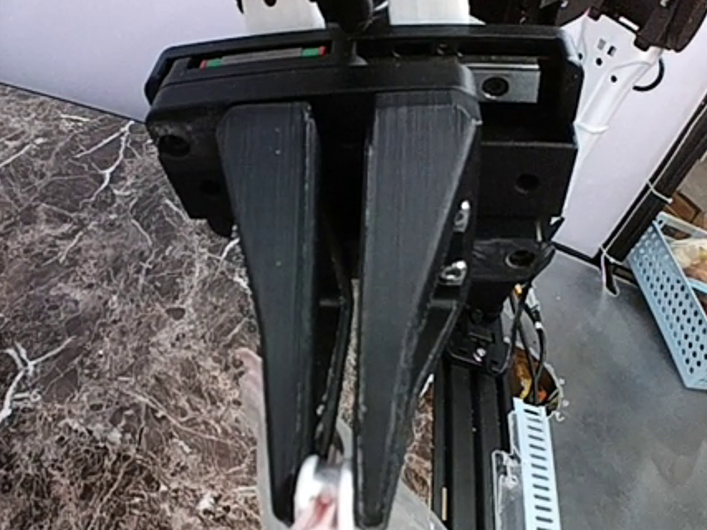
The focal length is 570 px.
Operator: Could you estimate how far point column 586, row 363 is from the camera, in inches?
Robot: From the viewpoint of this photo, point column 586, row 363 is 24.5 in away.
Operator: Could you estimate how far point column 227, row 413 is from the camera, in inches?
Robot: From the viewpoint of this photo, point column 227, row 413 is 16.3 in away.
Operator: Could you estimate how far point column 606, row 153 is from the camera, in inches?
Robot: From the viewpoint of this photo, point column 606, row 153 is 28.4 in away.
